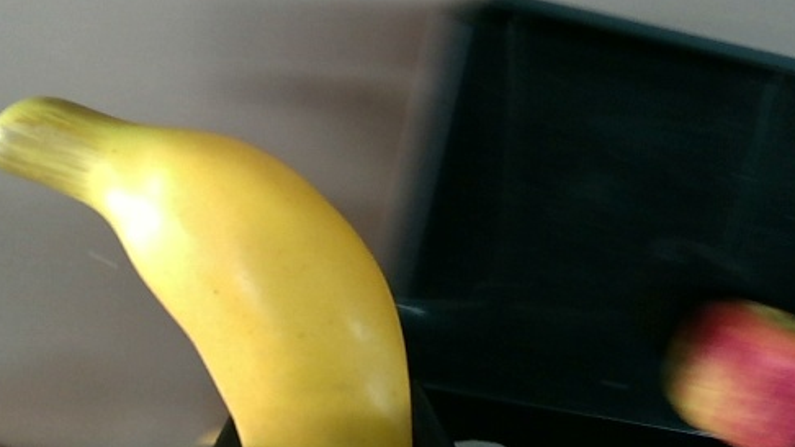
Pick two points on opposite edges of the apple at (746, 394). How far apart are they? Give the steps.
Physical size ≈ 7.3 cm
Edge pixels: (724, 441), (786, 311)
Size in pixels = sqrt((786 - 724)^2 + (441 - 311)^2) = 144 px
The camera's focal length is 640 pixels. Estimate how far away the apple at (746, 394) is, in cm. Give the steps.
Depth = focal length * physical size / size in pixels = 640 * 7.3 / 144 = 32.4 cm
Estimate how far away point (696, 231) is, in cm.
33.5
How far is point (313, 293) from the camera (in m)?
0.116
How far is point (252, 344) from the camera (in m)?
0.114
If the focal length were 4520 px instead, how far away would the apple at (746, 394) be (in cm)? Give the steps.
Depth = focal length * physical size / size in pixels = 4520 * 7.3 / 144 = 229.1 cm
